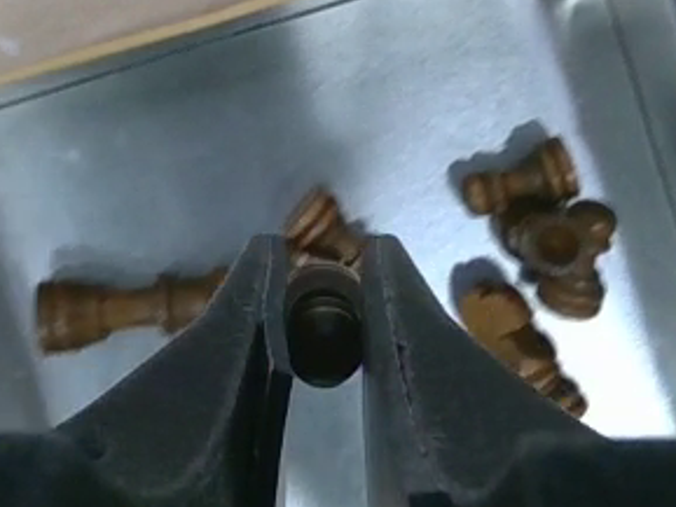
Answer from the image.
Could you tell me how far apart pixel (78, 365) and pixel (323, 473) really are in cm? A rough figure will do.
7 cm.
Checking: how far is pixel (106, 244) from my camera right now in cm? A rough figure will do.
25 cm.
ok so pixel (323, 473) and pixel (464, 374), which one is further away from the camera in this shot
Pixel (323, 473).
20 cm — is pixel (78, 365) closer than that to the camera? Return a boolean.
False
